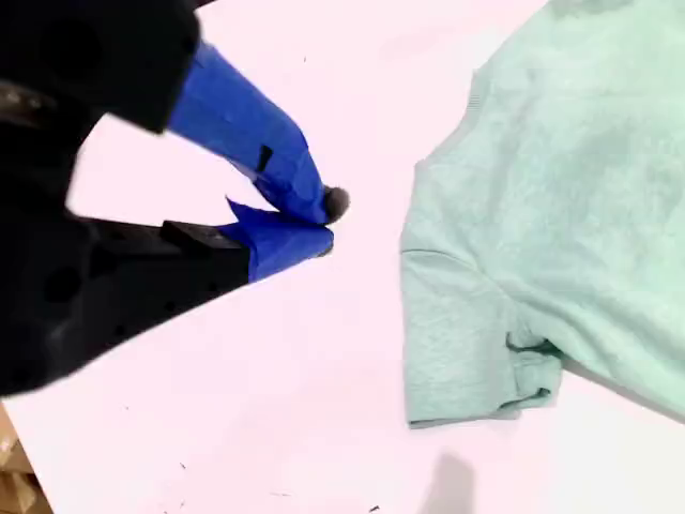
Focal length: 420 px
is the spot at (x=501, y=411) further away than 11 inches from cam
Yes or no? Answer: no
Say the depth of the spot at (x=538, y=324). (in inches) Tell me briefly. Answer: Depth: 6.1 inches.
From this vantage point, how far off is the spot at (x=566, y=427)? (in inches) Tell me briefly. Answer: 5.5 inches.
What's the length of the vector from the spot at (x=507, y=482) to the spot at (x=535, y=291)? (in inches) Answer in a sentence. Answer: It's about 2.7 inches.
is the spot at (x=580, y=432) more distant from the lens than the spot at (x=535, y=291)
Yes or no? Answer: no
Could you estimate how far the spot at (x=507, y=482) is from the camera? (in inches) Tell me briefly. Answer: 5.7 inches, roughly.
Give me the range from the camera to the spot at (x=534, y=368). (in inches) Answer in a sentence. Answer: Its depth is about 5.9 inches.
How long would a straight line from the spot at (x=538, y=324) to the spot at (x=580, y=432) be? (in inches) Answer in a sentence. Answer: The distance is about 1.5 inches.
